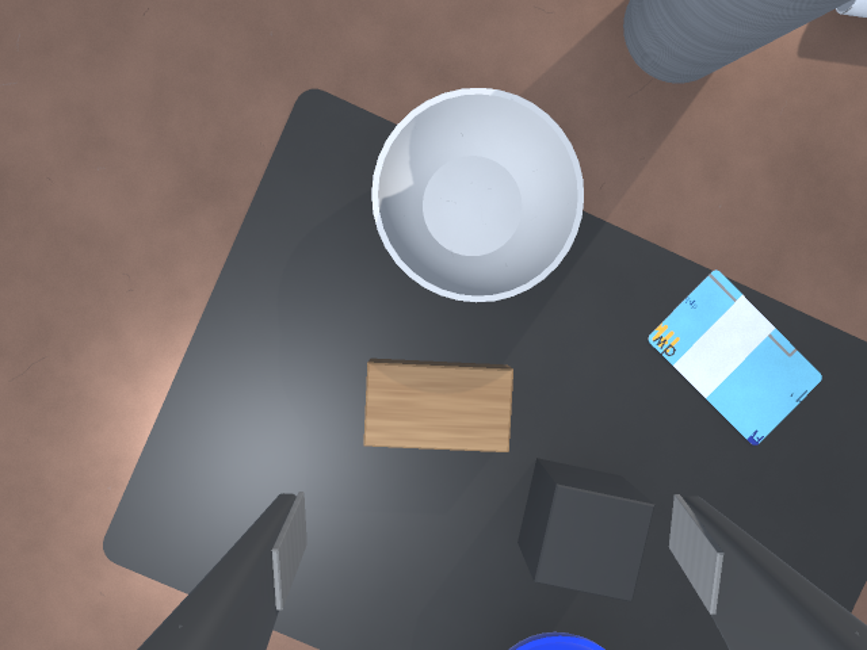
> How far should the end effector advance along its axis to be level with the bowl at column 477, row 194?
8.5in more.
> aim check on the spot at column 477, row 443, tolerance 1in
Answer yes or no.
no
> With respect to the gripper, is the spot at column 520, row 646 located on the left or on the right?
Confirmed: right.
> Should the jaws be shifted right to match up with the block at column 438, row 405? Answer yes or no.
no
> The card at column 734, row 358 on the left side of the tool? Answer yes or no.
no
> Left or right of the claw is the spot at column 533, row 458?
Looks like right.
